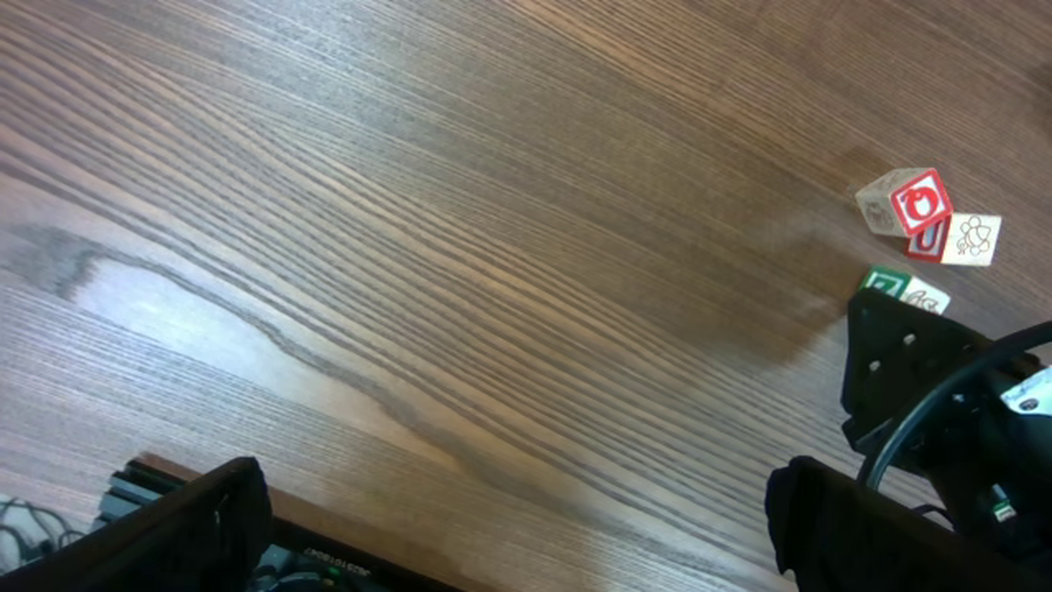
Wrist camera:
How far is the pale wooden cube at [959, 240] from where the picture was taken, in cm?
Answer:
30.6
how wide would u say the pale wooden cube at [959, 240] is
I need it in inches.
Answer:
1.1
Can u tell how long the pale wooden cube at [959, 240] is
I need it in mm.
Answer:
45
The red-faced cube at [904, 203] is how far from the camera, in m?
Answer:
0.301
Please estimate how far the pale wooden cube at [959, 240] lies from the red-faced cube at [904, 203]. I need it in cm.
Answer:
4.2
